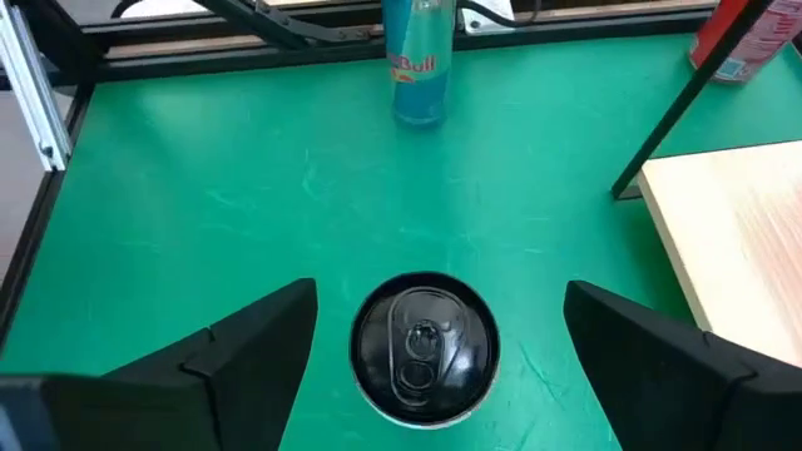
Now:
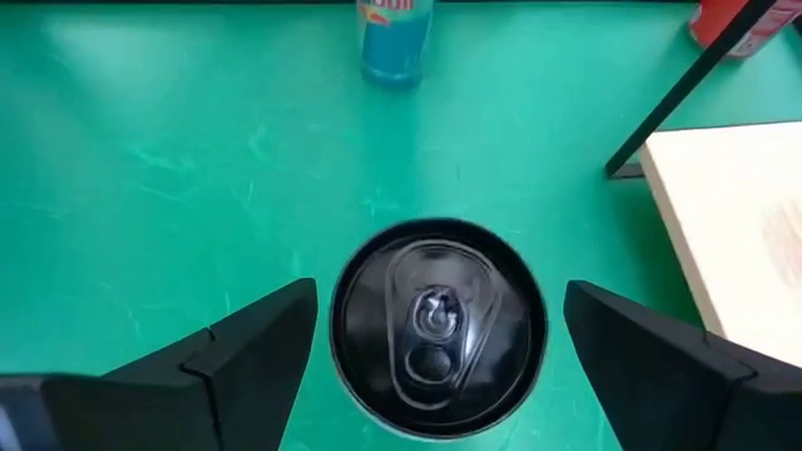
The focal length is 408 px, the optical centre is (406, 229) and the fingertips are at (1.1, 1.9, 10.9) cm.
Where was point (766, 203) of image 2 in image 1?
[752, 217]
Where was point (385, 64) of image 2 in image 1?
[413, 112]
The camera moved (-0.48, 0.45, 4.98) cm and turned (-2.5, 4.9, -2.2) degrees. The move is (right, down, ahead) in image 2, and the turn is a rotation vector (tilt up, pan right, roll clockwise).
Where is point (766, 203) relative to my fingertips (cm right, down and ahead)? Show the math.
Same point in image 1: (752, 217)
Lens distortion: small
With the camera's turn undone = (752, 217) rotated by (2.5, -4.9, 2.2) degrees = (697, 212)
Shift in x = 697 - 766 = -69 px
Pixels from centre = 697 - 406 = 291 px
Depth = (focal length · move right - pixels from centre · move ahead) / shift = (408 · (-0.48) - 291 · 4.98) / (-69) = (-195.84 - 1449.18) / (-69) = -1645.02 / (-69) = 23.8 cm
Right of the camera ≈ 21.3 cm
Down from the camera ≈ -1.6 cm
Offset = (right, down, depth) - fingertips = (21.3, -1.6, 23.8) - (1.1, 1.9, 10.9) = (20.2, -3.5, 12.9) cm
Would the fingertips close on that exact spot? no
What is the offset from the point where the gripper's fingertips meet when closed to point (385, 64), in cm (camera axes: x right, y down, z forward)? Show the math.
Same point in image 1: (413, 112)
Lens distortion: small
With the camera's turn undone = (413, 112) rotated by (2.5, -4.9, 2.2) degrees = (383, 92)
Shift in y = 92 - 64 = 28 px
Pixels from centre = 92 - 229 = -137 px
Depth = (focal length · move down - pixels from centre · move ahead) / shift = (408 · 0.45 - (-137) · 4.98) / 28 = (183.6 - (-682.26)) / 28 = 865.86 / 28 = 30.9 cm
Right of the camera = (x - centre x) · depth / focal length = (385 - 406) · 30.9 / 408 = -1.6 cm
Down from the camera = (y - centre y) · depth / focal length = (64 - 229) · 30.9 / 408 = -12.5 cm
Offset = (right, down, depth) - fingertips = (-1.6, -12.5, 30.9) - (1.1, 1.9, 10.9) = (-2.7, -14.4, 20.0) cm
Would the fingertips close on that exact spot? no
